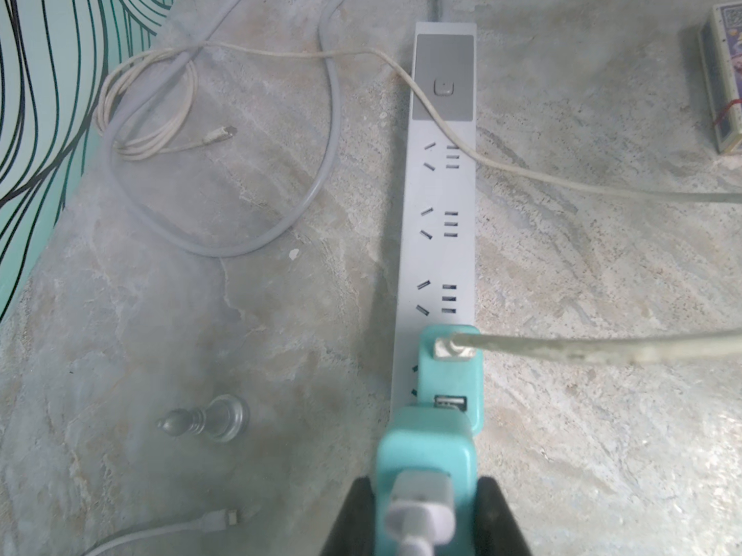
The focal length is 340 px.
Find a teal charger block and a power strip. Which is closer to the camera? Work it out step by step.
Teal charger block: at (461, 383), depth ≈ 13.7 cm
Power strip: at (437, 268), depth ≈ 19.5 cm
Comparison: 13.7 < 19.5
Closer to the camera: teal charger block
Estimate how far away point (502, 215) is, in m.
0.23
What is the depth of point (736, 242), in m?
0.20
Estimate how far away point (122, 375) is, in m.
0.26
